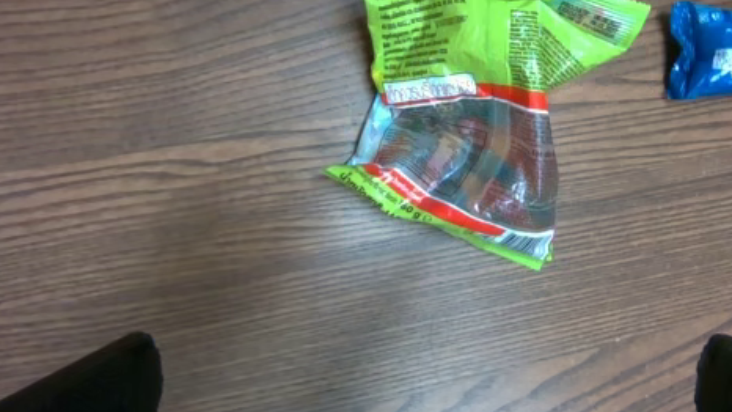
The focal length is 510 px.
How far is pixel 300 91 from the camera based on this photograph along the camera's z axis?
0.29 meters

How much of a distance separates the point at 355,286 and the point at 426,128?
3.84 inches

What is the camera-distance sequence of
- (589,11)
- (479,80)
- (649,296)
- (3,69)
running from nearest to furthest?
(589,11)
(479,80)
(3,69)
(649,296)

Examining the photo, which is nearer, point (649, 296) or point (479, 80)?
point (479, 80)

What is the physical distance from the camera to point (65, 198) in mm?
283

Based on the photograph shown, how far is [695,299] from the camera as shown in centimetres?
30.8

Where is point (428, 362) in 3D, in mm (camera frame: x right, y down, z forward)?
(36, 90, 297)

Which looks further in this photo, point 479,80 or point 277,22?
point 277,22

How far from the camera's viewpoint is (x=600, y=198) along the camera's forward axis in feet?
0.99

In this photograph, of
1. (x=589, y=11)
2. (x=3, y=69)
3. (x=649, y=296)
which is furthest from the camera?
(x=649, y=296)

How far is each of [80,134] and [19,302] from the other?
0.09 m

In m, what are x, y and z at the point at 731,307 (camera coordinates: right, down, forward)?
(0.238, 0.067, 0.310)

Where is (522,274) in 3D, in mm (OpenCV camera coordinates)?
(94, 41, 300)

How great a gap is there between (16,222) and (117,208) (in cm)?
4.8

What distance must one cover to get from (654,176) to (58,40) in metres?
0.35

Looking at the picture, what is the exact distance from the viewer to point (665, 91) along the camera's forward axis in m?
0.30

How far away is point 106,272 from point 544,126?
0.24m

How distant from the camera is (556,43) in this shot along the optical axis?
234 millimetres

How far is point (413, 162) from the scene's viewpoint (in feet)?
0.86

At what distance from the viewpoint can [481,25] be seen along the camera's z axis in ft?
0.79

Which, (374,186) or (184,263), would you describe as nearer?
(374,186)

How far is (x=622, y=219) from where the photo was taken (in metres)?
0.30

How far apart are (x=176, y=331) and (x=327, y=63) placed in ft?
0.55
